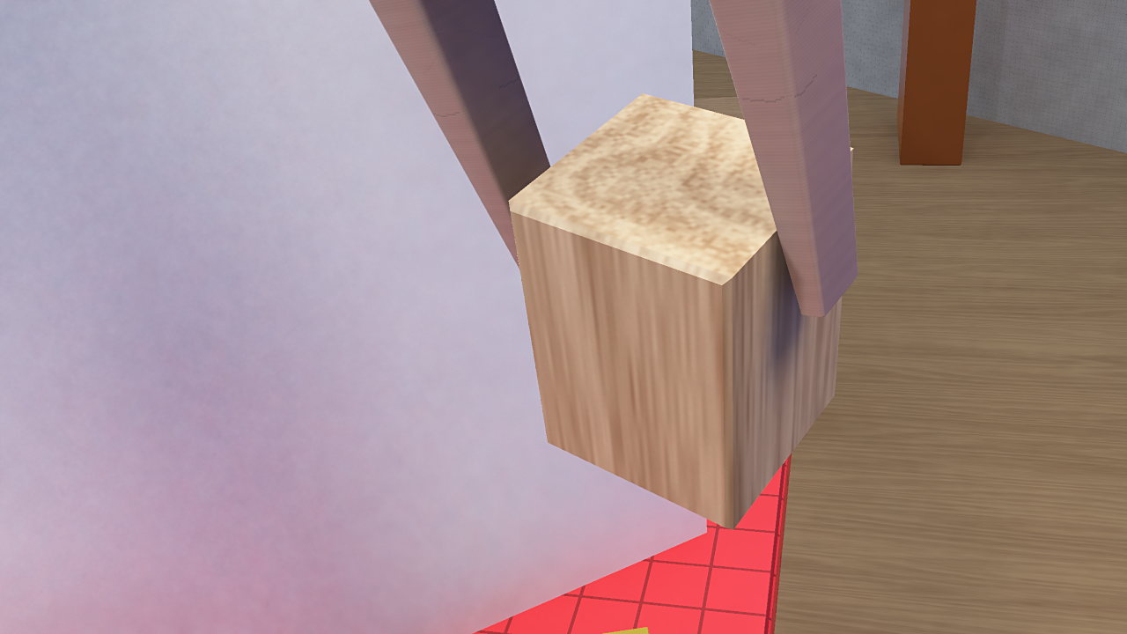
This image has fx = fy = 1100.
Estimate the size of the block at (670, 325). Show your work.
Actual size ≈ 7.4 cm
Endpoints: (572, 150), (763, 490)
Apparent size = √((763 − 572)² + (490 − 150)²) = 390 px
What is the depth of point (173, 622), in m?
0.365
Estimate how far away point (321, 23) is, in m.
0.310
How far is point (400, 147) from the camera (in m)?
0.335
